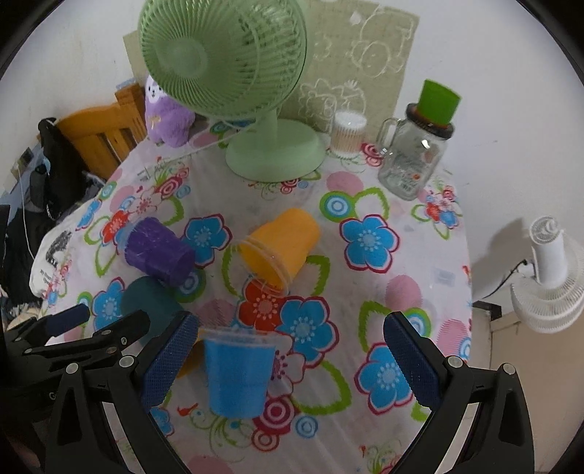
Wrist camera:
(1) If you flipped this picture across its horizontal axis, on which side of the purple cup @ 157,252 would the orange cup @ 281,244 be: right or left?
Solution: right
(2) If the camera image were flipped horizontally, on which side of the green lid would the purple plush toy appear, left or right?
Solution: right
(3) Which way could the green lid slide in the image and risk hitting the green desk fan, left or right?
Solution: left
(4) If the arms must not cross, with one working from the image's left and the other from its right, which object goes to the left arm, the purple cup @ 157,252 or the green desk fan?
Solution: the purple cup
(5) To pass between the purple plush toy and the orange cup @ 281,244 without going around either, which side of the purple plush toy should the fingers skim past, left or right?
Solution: right
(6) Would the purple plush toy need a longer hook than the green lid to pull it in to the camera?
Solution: yes
